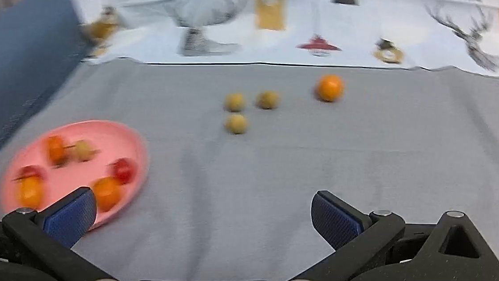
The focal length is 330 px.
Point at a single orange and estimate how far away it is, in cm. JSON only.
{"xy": [329, 88], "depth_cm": 46.3}
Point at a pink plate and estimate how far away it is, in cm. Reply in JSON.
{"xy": [137, 145], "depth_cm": 41.7}
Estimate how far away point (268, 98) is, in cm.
47.6
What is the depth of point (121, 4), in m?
0.727
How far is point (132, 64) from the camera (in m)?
0.631
